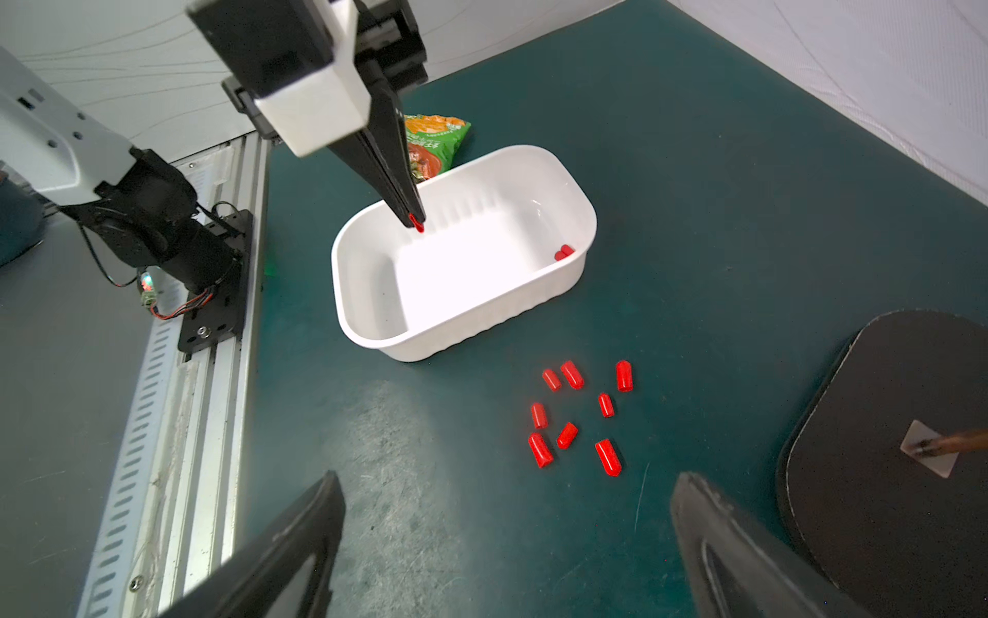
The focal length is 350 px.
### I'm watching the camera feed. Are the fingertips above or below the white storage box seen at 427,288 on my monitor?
Below

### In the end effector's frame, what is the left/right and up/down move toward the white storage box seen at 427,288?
0.088 metres left, 0.076 metres down

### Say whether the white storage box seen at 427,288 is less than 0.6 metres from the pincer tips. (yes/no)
Yes

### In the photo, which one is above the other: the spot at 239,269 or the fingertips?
The spot at 239,269

